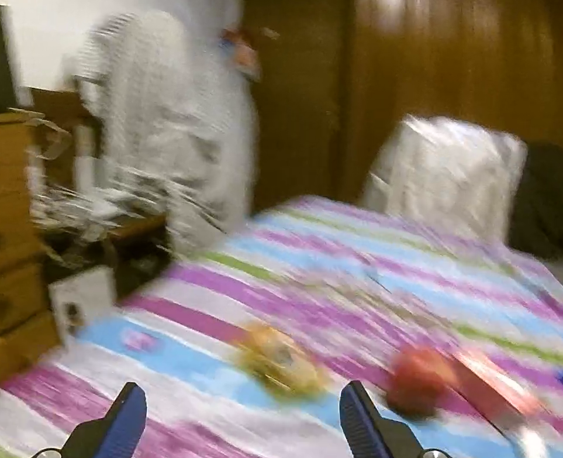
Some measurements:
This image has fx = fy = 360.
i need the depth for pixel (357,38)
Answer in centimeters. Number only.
198.2

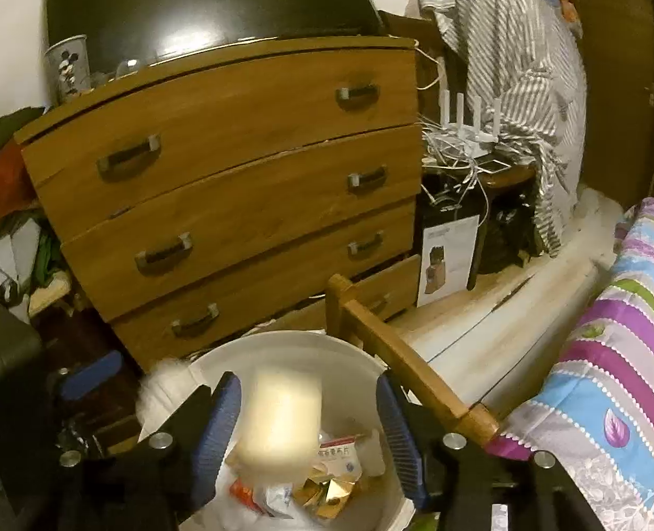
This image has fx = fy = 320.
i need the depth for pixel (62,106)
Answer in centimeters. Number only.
31.6

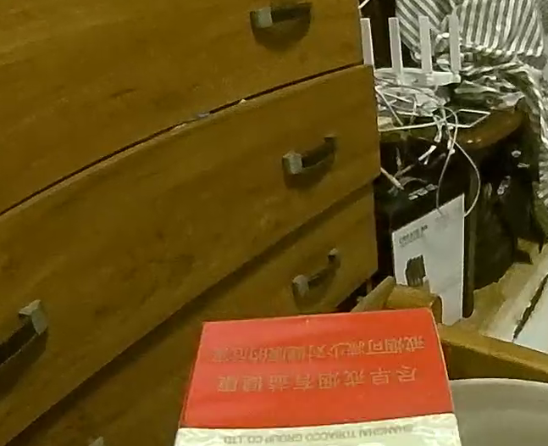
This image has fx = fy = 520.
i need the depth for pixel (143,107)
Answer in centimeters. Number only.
49.8

